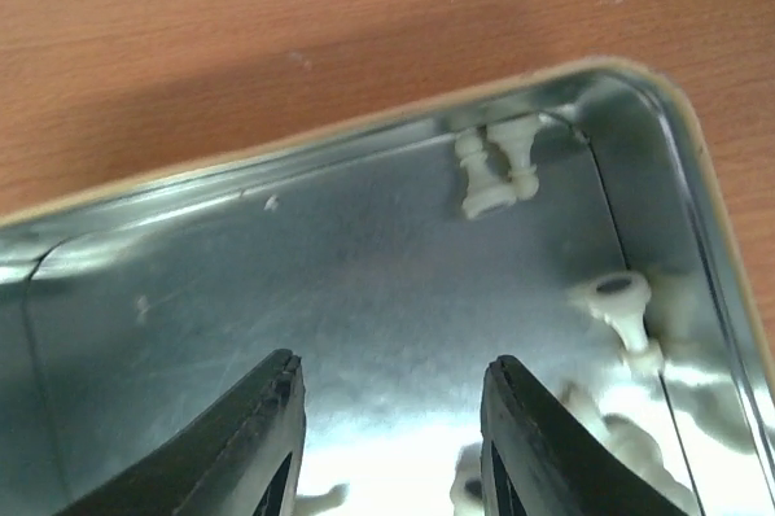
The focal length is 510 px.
What's the lateral misalignment of the white pawn seen at (487, 192) relative to the jaws?
A. right: 1.0 inches B. left: 1.0 inches
Answer: A.
In the direction the gripper is pointing, how far off is the white pawn seen at (487, 192)?
A. 8.0 inches B. 1.4 inches C. 4.5 inches D. 2.5 inches
Answer: D.
In the wrist-mounted camera's picture, how far above or below the tool's aim does the white pawn seen at (487, 192) appear, in inches?
Answer: up: 0.3 inches
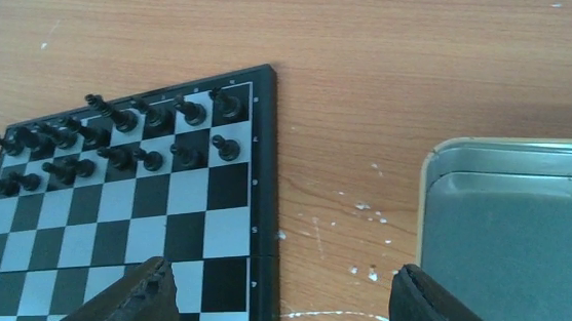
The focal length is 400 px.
What's the lateral misalignment of the pawn seen at (152, 159) relative to the jaws?
A. left: 3.9 inches B. right: 3.9 inches
Answer: A.
In the direction the gripper is pointing, how far off is the pawn seen at (152, 159)?
A. 31.5 inches B. 15.2 inches C. 7.4 inches D. 3.6 inches
Answer: C.
